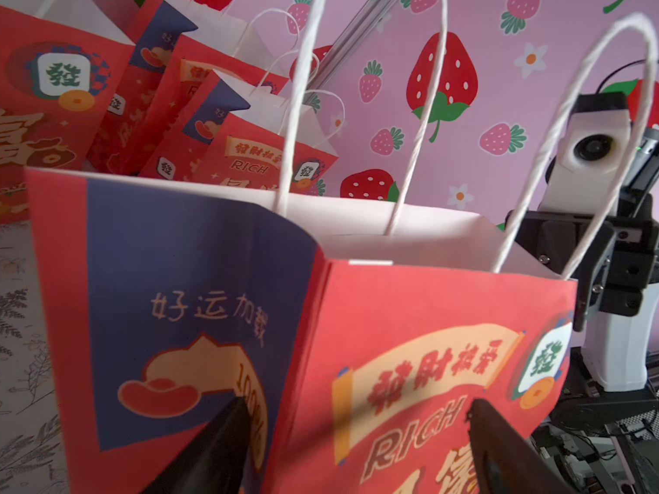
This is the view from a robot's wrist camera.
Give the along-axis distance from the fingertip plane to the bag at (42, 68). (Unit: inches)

8.2 inches.

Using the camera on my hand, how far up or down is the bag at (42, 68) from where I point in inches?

Target offset 3.9 inches up.

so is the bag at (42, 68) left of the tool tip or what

yep

